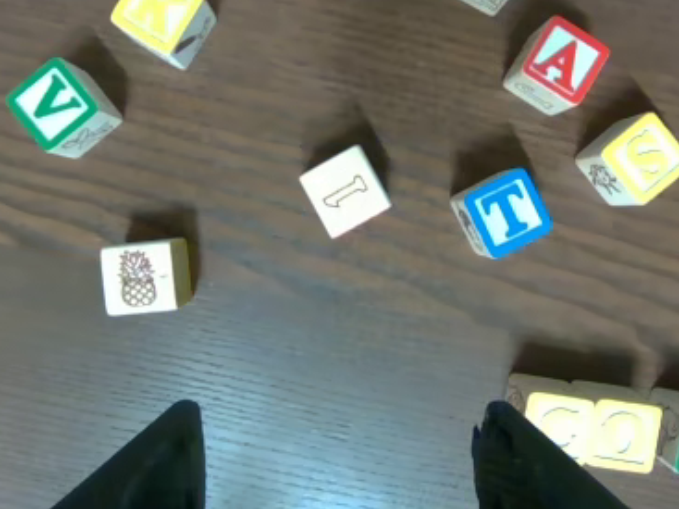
Q: Scanning the image column by column from right to left, which do you reach first, the blue-lettered cube at [502, 213] or the yellow-faced cube at [633, 161]?
a. the yellow-faced cube
b. the blue-lettered cube
A: a. the yellow-faced cube
Q: Which horizontal direction in the image must a gripper holding the blue-lettered cube at [502, 213] go to deliver it to the yellow-faced cube at [633, 161], right or left?
a. left
b. right
A: b. right
Q: If objects in the photo were listed from top to bottom, which of the yellow-faced cube at [633, 161] or the red-lettered cube at [563, 58] would come earlier?
a. the yellow-faced cube
b. the red-lettered cube
A: b. the red-lettered cube
